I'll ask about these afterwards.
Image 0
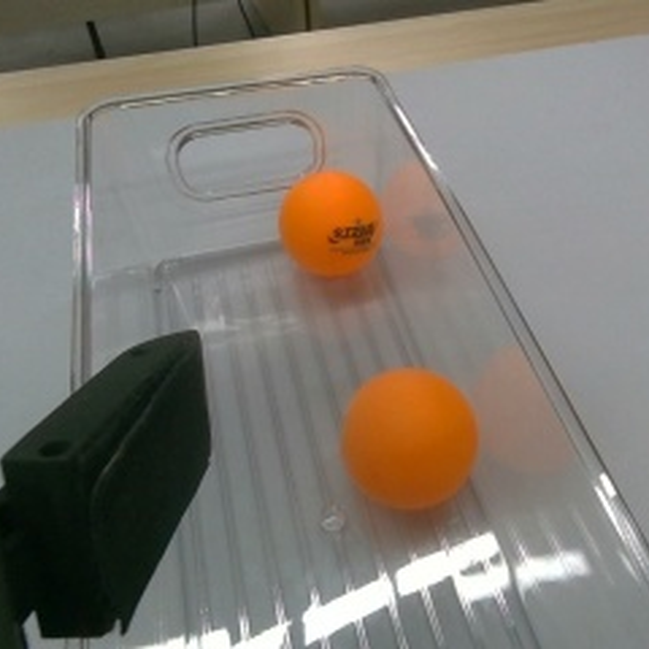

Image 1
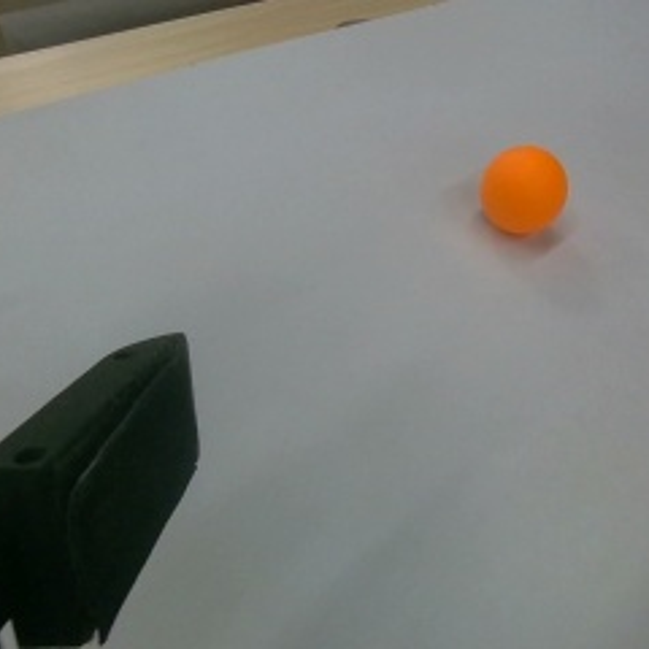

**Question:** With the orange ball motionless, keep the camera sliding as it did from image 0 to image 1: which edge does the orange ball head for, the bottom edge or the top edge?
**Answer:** the top edge

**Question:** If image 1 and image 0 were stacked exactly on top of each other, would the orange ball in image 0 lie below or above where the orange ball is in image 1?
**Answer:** below

